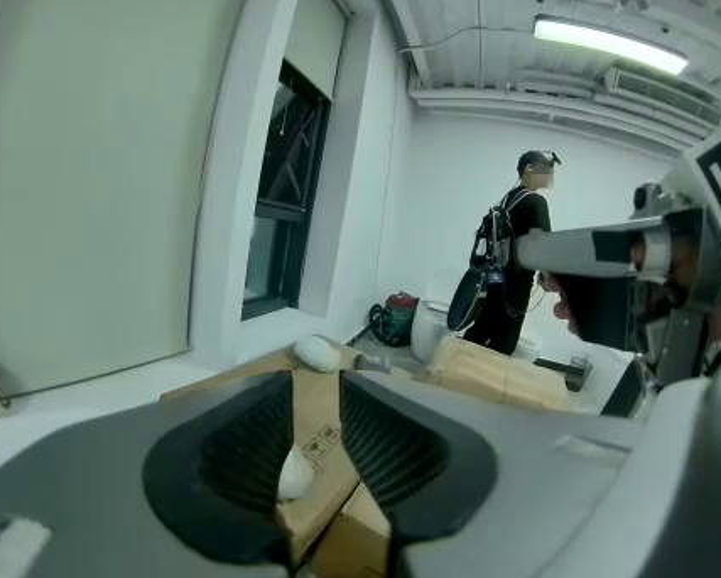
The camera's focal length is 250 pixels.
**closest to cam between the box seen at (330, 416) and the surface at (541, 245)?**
The nearer one is the surface at (541, 245).

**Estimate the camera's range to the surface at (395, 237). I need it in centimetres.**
That's 290.8 centimetres.

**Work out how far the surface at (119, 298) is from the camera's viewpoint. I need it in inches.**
Around 24.0 inches.

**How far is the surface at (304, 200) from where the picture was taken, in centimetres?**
Estimated at 158.0 centimetres.

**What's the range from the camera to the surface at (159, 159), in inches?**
23.5 inches from the camera.

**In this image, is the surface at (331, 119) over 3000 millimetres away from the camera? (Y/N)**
N

